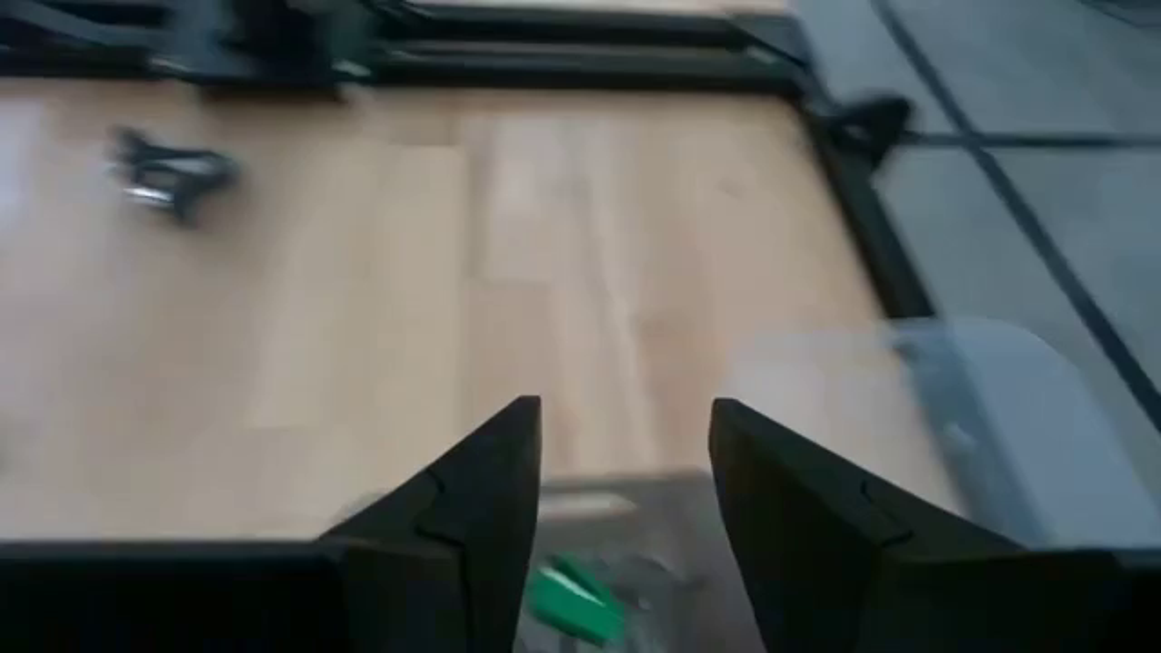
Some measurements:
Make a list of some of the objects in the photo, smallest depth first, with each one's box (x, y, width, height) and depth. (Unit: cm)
1. green plastic object: [530, 555, 96, 91]; 22.4 cm
2. black metal clamp: [112, 129, 127, 98]; 32.6 cm

